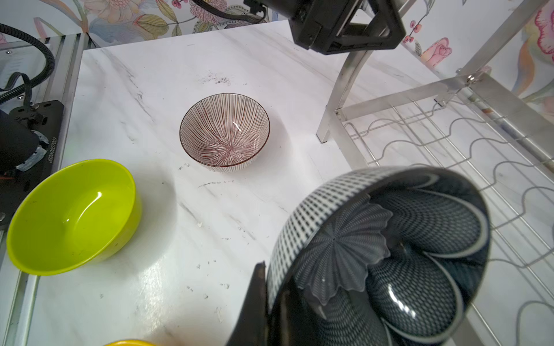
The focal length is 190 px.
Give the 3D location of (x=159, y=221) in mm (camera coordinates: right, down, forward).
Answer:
(-141, 68, 246)

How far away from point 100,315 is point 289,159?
274 mm

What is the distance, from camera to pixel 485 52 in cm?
28.4

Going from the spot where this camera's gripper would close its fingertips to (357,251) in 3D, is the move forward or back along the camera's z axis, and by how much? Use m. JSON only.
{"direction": "forward", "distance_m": 0.035}

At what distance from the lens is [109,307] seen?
20.1 centimetres

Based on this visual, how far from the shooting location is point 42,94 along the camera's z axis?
13.49 inches

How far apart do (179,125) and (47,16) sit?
39.6 cm

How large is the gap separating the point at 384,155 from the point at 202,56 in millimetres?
399

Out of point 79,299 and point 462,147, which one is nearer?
point 79,299

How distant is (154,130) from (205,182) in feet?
0.425

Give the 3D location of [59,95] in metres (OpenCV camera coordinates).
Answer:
(-0.374, -0.115, 0.343)

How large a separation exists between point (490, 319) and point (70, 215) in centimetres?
48.9

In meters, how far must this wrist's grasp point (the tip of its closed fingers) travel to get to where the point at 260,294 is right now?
0.024

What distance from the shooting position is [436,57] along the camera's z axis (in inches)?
17.91

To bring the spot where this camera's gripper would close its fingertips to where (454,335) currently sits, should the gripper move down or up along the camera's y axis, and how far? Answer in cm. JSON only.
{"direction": "down", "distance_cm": 3.9}

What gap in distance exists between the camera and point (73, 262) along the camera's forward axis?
20.6 cm

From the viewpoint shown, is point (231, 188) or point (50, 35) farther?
point (50, 35)

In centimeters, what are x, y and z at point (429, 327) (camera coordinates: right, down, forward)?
(8.8, 8.5, 10.6)

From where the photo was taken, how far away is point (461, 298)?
10.3cm

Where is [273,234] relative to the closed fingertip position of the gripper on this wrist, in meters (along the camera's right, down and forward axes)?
(0.006, 0.033, 0.149)

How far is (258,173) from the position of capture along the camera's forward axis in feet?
0.936

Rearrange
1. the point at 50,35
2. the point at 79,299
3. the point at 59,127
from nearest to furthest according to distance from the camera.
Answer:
1. the point at 79,299
2. the point at 59,127
3. the point at 50,35

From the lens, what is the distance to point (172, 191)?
0.266 metres

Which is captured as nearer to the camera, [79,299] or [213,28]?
[79,299]

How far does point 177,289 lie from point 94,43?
56.1cm

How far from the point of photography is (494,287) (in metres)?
0.224

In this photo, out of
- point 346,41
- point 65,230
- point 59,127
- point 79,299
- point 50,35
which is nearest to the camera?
point 346,41
